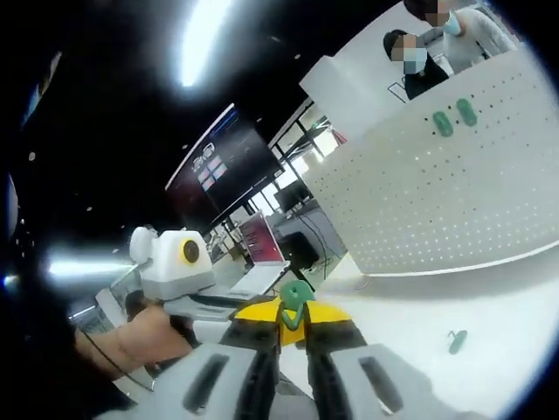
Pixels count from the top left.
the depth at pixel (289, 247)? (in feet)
9
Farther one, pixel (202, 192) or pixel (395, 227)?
pixel (202, 192)
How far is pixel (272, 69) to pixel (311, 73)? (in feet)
2
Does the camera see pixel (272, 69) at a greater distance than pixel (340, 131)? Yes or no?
No
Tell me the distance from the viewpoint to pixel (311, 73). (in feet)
8
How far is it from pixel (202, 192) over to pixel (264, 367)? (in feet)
3
